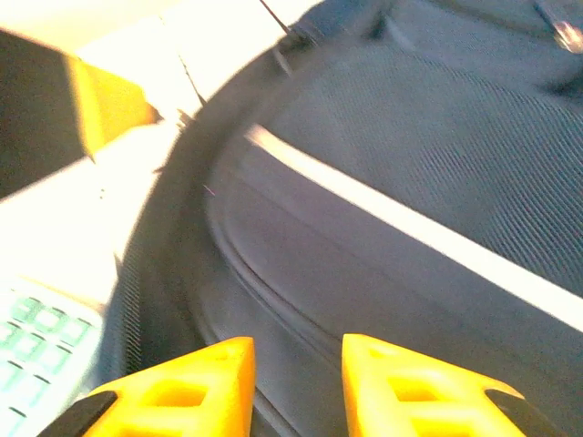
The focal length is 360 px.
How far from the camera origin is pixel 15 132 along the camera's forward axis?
4.34 inches

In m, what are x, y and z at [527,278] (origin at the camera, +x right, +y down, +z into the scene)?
(0.086, 0.020, 0.130)

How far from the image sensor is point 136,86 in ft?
0.467

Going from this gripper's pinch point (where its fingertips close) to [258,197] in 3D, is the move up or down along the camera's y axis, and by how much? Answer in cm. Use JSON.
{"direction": "up", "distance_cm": 4.6}

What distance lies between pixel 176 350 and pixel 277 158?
0.099 meters

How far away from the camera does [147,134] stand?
300 millimetres

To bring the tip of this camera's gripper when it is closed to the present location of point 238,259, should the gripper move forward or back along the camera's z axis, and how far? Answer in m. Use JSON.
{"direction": "forward", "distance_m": 0.070}

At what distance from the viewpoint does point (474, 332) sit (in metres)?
0.126

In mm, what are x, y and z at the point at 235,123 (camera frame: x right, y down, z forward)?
(-30, -53, 193)

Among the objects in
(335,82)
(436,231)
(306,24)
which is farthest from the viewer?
(306,24)

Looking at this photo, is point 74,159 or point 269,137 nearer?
point 74,159

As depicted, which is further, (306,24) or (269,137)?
(306,24)

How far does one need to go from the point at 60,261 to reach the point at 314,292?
20.3 cm

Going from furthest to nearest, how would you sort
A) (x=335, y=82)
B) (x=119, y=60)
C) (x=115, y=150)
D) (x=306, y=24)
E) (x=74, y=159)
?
(x=119, y=60), (x=115, y=150), (x=306, y=24), (x=335, y=82), (x=74, y=159)

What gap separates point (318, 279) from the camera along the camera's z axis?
0.149 metres

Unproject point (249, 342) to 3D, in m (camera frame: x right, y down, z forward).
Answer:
(-0.010, 0.029, 0.086)

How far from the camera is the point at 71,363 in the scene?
0.200m

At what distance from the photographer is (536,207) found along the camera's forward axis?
0.146 metres

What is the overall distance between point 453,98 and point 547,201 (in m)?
0.071

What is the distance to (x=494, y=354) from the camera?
0.122 meters

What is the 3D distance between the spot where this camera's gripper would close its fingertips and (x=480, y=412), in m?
0.046

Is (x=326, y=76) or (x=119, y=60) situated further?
(x=119, y=60)

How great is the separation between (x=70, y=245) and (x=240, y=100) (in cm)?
16.6

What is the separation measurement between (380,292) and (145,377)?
0.095 meters

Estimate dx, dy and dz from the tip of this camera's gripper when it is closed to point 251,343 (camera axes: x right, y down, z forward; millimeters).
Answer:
(-12, -5, -6)

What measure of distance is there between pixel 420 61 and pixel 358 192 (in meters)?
0.096

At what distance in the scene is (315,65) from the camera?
21.0 centimetres
